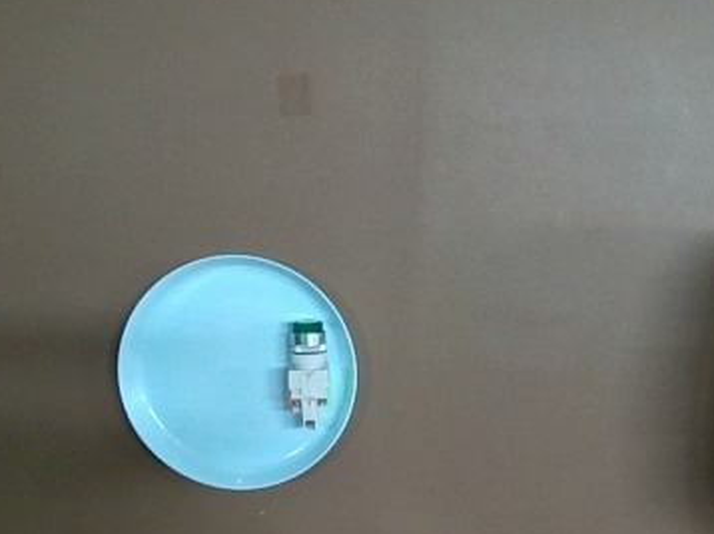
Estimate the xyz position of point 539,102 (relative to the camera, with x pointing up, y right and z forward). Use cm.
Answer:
(12.2, 13.7, 58.8)

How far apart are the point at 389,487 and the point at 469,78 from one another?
324 millimetres

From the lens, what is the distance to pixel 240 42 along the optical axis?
59.2 centimetres

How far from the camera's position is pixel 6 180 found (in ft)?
1.984

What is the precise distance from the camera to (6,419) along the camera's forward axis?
619mm

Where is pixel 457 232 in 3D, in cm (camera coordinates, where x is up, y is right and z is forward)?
(2.6, 7.7, 59.8)

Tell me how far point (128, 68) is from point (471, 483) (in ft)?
1.370

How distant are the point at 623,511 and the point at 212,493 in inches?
13.17

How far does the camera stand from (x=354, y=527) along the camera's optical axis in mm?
617

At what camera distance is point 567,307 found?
599mm

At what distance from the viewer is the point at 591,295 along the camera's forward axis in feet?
1.961

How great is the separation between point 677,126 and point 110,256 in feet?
1.456

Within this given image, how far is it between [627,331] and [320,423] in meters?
0.251

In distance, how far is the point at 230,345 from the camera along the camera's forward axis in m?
0.605

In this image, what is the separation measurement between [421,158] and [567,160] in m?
0.110

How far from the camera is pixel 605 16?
22.93 inches

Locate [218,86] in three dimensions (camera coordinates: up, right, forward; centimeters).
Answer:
(13.5, -10.4, 59.4)

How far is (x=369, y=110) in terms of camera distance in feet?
1.944
